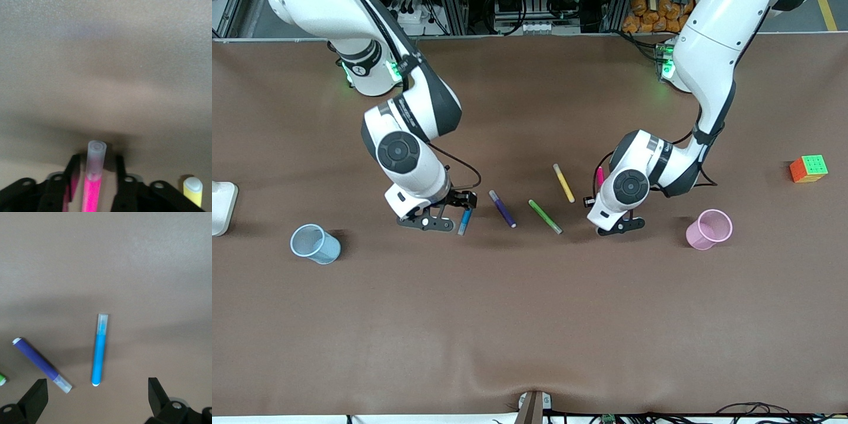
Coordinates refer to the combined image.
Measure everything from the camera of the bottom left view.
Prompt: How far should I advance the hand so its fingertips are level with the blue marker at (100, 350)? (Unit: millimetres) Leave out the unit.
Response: 129

